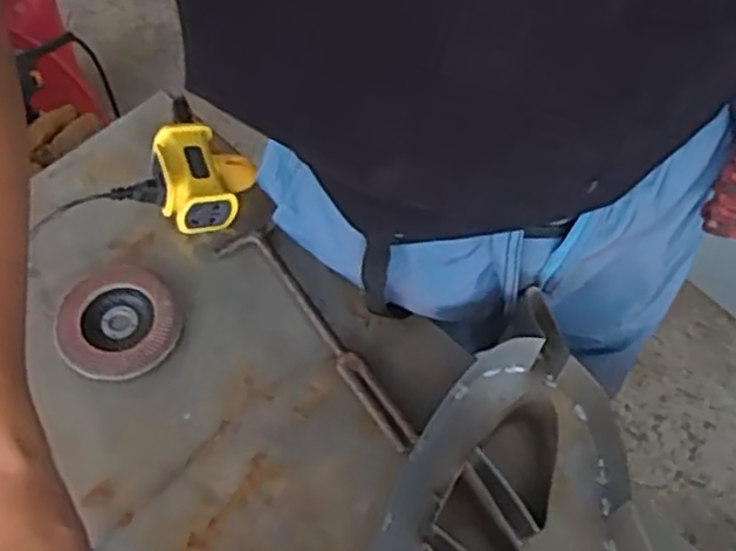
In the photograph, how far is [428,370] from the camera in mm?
615

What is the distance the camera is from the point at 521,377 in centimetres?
61.8

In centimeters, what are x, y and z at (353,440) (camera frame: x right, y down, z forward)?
(-1.0, 12.1, 58.7)

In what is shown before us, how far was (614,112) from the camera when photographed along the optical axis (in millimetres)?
400

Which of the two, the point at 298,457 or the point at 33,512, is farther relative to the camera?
the point at 298,457

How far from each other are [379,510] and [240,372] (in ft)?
0.48

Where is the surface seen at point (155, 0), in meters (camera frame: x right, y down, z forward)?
(-0.504, -0.650, 1.867)

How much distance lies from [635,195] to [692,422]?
3.181 feet

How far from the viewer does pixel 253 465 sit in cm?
57.1

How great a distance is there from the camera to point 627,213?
578 mm

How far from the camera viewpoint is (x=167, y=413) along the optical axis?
59.2 cm

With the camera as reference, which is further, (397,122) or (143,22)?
(143,22)

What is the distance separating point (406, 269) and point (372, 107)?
9.08 inches

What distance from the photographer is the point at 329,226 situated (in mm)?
566

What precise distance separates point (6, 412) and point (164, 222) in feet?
1.13

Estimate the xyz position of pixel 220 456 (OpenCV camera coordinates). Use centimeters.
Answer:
(-10.7, 13.1, 57.6)

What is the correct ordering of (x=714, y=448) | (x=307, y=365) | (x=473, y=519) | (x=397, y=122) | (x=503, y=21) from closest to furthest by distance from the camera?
1. (x=503, y=21)
2. (x=397, y=122)
3. (x=473, y=519)
4. (x=307, y=365)
5. (x=714, y=448)

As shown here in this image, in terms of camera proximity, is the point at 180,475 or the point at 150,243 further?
the point at 150,243

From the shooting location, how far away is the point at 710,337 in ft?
4.88

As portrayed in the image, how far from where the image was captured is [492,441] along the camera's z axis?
1.960ft

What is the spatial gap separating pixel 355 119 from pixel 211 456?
311 mm

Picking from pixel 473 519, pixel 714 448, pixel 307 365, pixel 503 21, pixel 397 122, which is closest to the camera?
pixel 503 21

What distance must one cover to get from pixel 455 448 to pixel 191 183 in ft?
0.96
